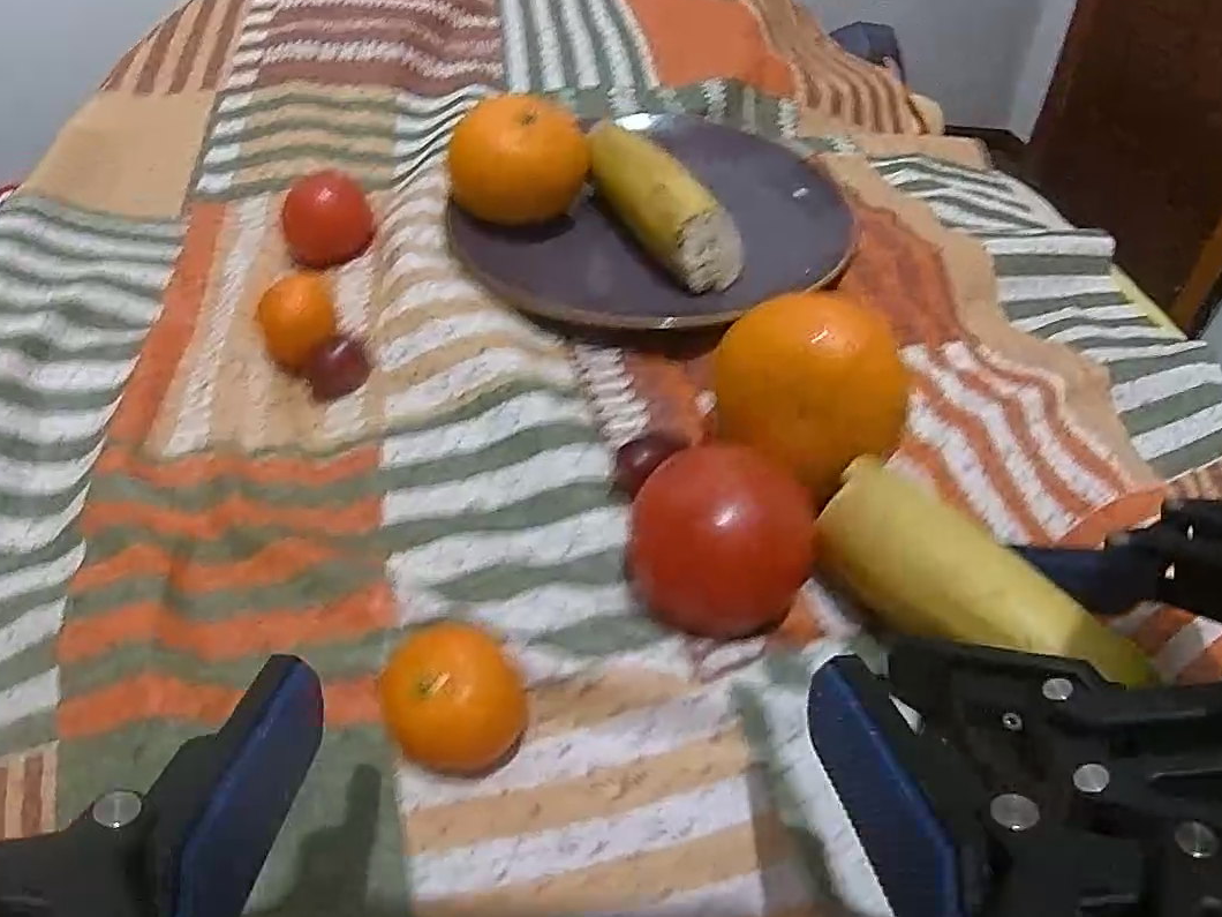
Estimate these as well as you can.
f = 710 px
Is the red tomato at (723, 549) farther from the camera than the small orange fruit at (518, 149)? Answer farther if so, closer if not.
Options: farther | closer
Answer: closer
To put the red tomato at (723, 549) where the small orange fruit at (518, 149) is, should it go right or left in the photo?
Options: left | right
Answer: left
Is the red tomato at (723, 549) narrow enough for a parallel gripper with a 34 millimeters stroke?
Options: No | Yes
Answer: No
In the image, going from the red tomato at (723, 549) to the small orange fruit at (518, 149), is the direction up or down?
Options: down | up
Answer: up
